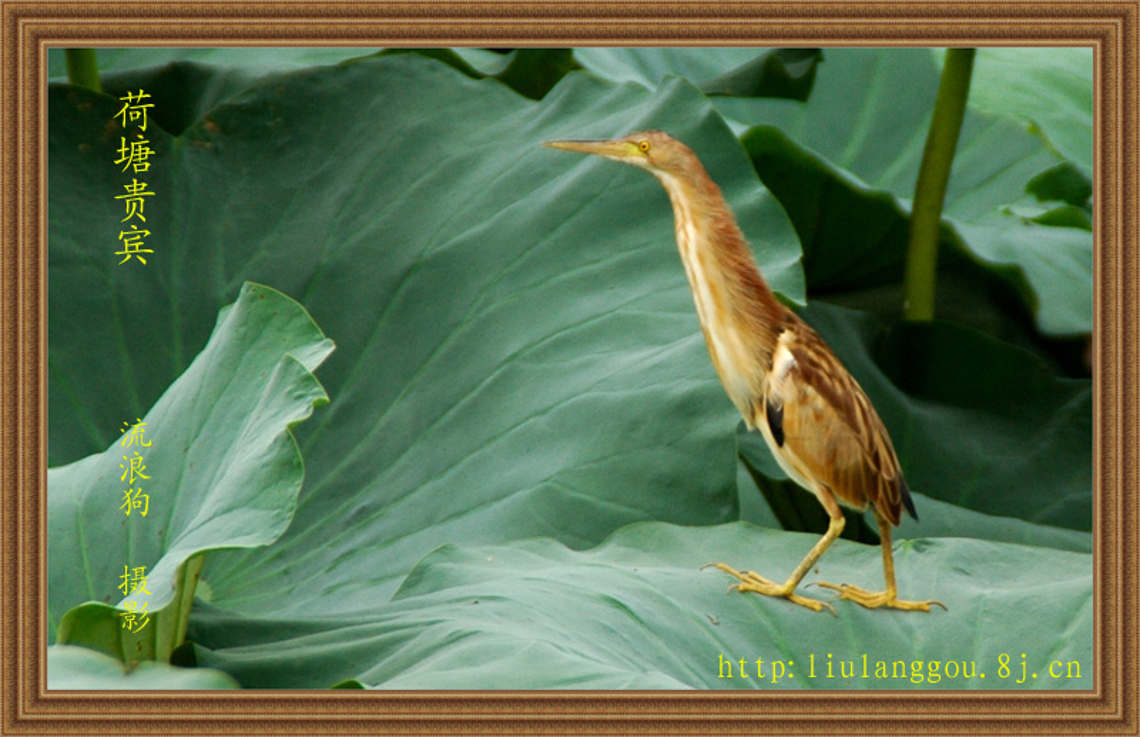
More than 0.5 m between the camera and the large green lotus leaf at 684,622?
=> Yes.
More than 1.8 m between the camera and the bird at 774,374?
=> No.
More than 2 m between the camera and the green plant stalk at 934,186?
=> No.
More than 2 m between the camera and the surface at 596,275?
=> No.
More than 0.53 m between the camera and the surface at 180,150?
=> Yes.
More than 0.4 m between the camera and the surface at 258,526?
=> Yes.
